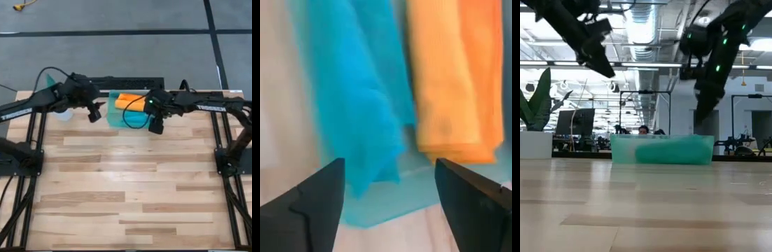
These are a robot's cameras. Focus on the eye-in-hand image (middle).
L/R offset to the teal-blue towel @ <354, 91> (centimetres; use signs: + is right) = -2.0
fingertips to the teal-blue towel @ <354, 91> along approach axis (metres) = 0.055
